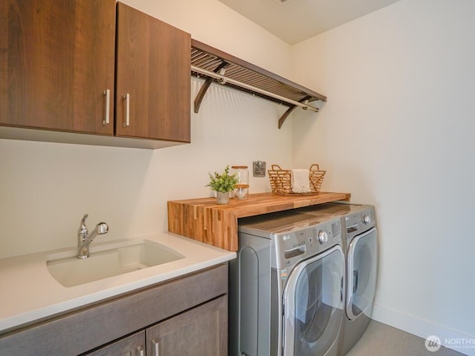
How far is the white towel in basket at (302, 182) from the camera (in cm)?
210.0
